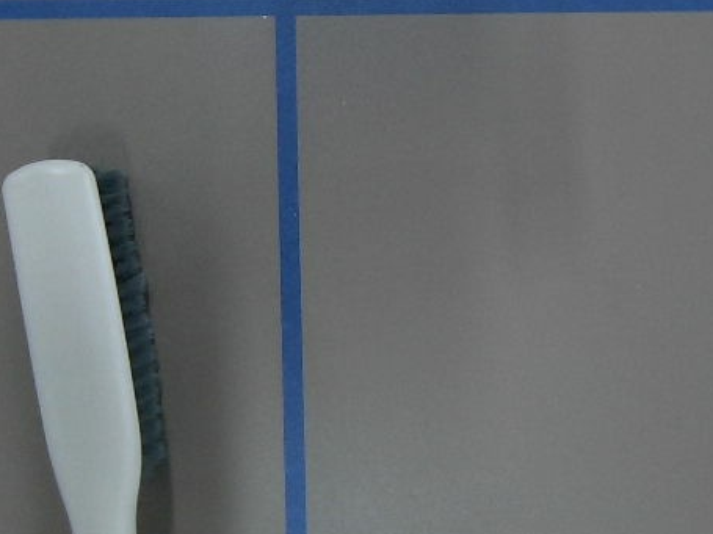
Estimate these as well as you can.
Seen from the camera, the spot at (171,281) lies at a depth of thirty-six centimetres.
The camera is separated from the spot at (475,506) by thirty-six centimetres.
The z-distance from the camera to the spot at (483,133) is thirty-six centimetres.
The depth at the spot at (179,246) is thirty-six centimetres.
The distance between the lens and the spot at (516,315) is thirty-six centimetres.
From the spot at (516,315) to the spot at (179,246) it is seventeen centimetres.
